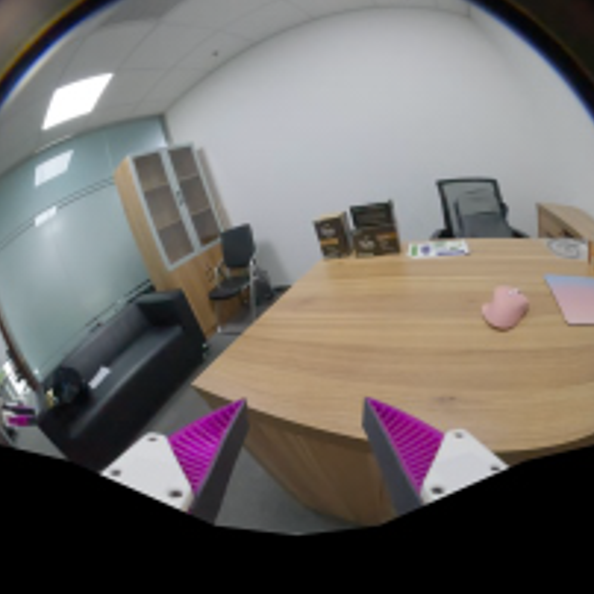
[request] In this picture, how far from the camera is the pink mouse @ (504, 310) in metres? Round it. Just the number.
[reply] 0.3
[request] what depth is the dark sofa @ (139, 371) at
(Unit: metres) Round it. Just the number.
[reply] 1.4
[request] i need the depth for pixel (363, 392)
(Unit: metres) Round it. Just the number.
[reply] 0.3
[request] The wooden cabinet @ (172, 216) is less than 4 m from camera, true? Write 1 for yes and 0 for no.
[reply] 1
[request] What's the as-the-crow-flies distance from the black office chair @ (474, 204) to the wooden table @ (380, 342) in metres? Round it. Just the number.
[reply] 1.2
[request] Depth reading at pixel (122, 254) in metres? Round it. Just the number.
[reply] 2.0
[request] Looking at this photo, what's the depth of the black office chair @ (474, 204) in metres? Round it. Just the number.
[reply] 1.1
